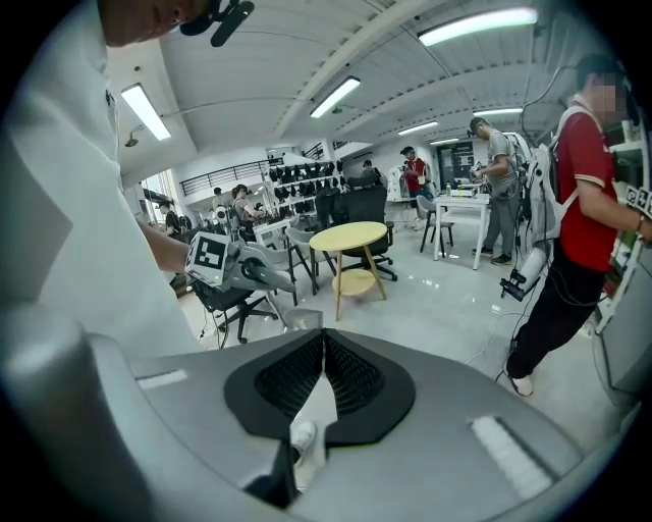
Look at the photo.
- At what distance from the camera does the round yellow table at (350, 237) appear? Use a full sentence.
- The z-distance from the camera to the round yellow table at (350, 237) is 1.07 m.
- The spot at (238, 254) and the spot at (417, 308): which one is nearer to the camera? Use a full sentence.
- The spot at (238, 254) and the spot at (417, 308) differ in depth, and the closer of them is the spot at (238, 254).
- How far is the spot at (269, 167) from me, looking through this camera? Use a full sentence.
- The distance from the camera to the spot at (269, 167) is 2.79 m.
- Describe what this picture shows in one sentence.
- A fisheye view over a grey gripper shows a bright indoor workspace with a round yellow table, black office chairs, and several people standing or working around the room.
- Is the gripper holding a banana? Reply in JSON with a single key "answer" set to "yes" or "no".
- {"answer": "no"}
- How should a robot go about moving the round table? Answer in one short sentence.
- Grip it firmly by the edge of its top or a leg and keep it level so it doesn't tip.
